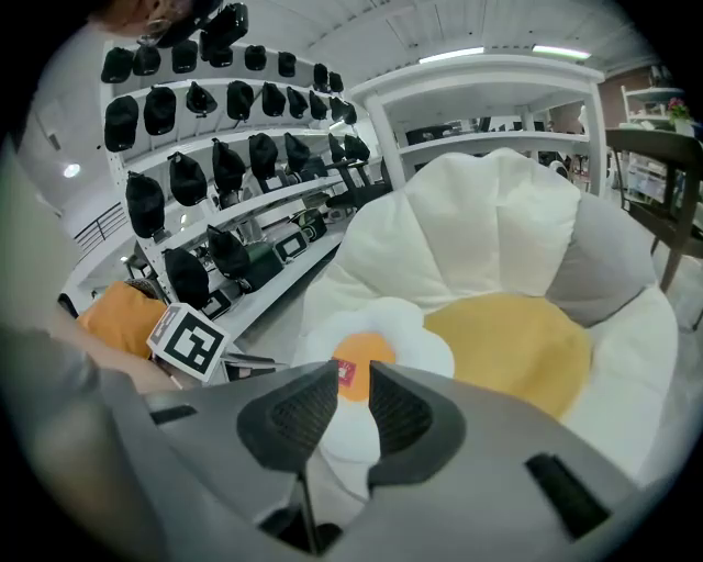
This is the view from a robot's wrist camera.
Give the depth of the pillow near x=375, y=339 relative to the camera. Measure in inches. 12.3 inches
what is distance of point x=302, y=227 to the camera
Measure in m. 1.372 metres
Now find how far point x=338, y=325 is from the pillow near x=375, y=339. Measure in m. 0.089 metres
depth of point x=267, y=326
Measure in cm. 93.7 centimetres
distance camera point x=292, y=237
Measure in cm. 118.6 centimetres
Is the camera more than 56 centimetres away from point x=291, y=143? yes
